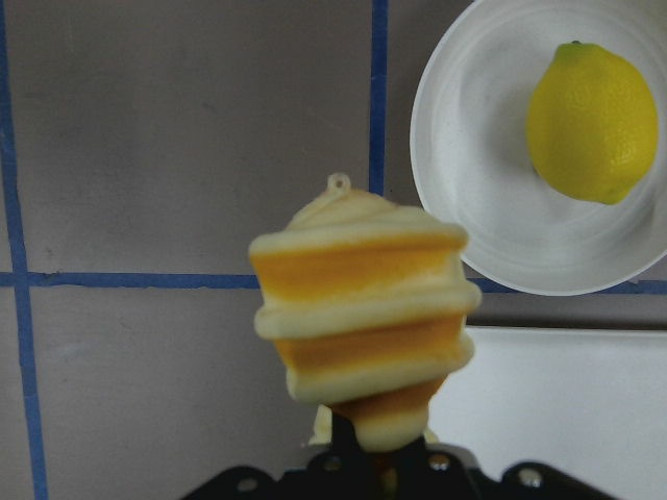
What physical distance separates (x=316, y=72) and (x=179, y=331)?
19.7cm

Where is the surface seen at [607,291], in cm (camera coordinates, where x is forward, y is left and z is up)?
(34.1, -19.1, -2.9)

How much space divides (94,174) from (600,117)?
305mm

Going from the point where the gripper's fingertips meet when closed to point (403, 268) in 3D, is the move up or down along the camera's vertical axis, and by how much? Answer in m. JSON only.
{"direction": "up", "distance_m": 0.053}

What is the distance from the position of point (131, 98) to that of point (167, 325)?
0.499ft

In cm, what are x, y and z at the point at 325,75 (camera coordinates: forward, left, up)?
(31.0, 0.6, 11.2)

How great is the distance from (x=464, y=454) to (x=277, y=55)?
264 millimetres

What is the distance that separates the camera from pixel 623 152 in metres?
0.26

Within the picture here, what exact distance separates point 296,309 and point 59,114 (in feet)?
0.89

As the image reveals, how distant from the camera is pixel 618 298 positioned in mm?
342

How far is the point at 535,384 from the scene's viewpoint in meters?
0.35

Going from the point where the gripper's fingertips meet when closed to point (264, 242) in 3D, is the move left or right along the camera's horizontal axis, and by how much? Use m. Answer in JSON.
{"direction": "left", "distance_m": 0.030}

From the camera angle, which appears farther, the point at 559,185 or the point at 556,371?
the point at 556,371

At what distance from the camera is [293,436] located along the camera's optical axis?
0.35 metres

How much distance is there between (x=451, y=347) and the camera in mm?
119

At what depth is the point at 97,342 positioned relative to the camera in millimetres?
336

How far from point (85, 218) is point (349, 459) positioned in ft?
0.90

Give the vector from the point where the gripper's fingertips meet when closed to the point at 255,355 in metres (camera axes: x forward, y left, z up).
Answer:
(0.182, 0.068, -0.017)

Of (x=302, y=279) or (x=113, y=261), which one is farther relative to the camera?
(x=113, y=261)

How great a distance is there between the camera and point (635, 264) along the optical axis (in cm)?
31.6

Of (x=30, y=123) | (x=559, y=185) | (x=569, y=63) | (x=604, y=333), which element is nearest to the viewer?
(x=569, y=63)

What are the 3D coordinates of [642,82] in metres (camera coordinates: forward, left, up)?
(0.261, -0.166, 0.091)

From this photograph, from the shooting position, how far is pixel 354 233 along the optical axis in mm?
117

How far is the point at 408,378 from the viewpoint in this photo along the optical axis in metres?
0.12

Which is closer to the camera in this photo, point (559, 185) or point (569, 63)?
point (569, 63)

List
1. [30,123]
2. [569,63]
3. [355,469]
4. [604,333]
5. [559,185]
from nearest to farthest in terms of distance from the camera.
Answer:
[355,469] → [569,63] → [559,185] → [30,123] → [604,333]

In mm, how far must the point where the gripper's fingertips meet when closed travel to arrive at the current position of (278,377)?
195
